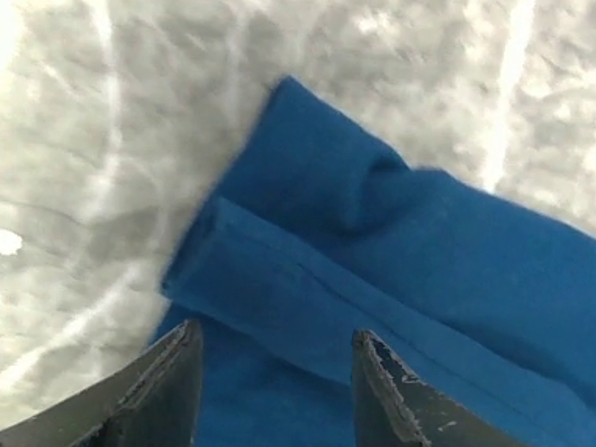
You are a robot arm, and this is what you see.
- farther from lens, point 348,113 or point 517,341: point 517,341
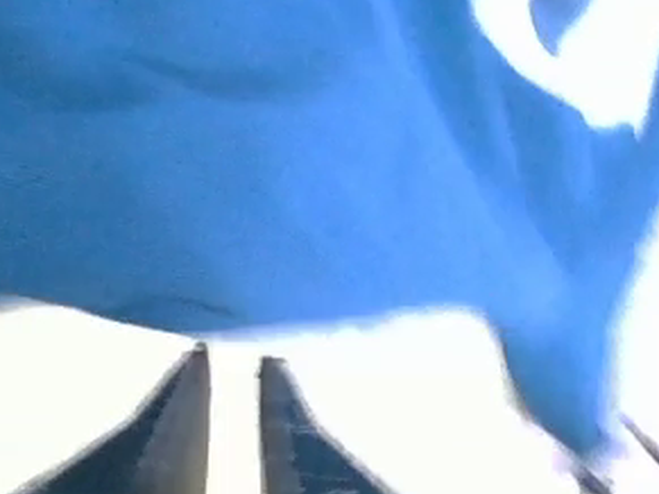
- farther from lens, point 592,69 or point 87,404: point 592,69
